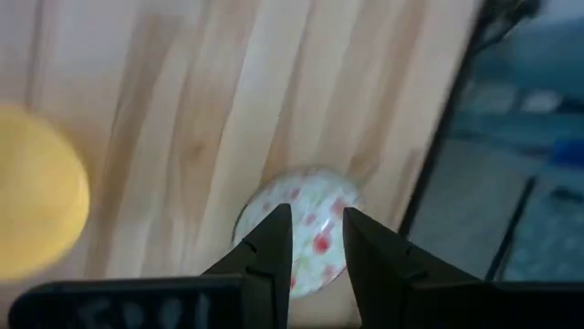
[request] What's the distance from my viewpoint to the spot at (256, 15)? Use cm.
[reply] about 24.4 cm
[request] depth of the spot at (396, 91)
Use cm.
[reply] about 30.9 cm
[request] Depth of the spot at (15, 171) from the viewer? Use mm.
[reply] about 195 mm
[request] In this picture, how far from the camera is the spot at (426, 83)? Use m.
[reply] about 0.320 m
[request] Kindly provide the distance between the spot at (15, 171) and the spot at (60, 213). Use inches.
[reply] about 1.6 in
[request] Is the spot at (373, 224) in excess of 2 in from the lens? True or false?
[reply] true
